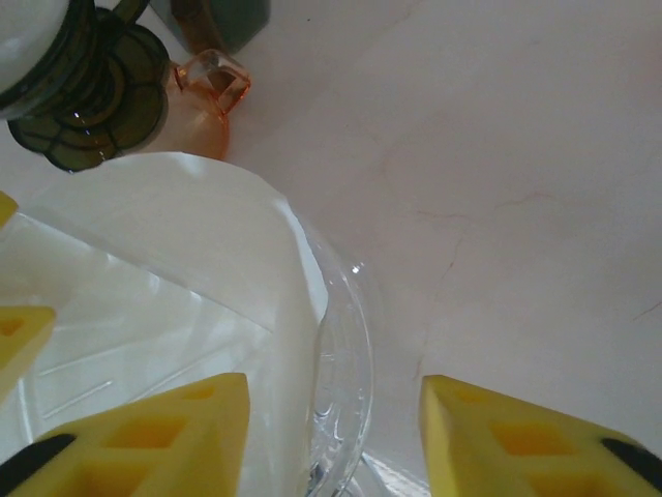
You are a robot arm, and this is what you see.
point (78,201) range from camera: 10 centimetres
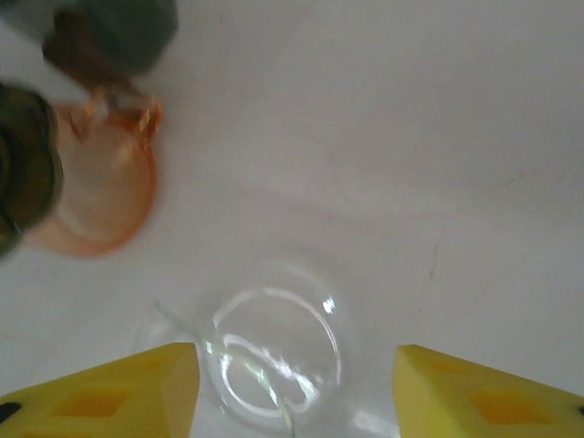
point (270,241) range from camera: 26 centimetres
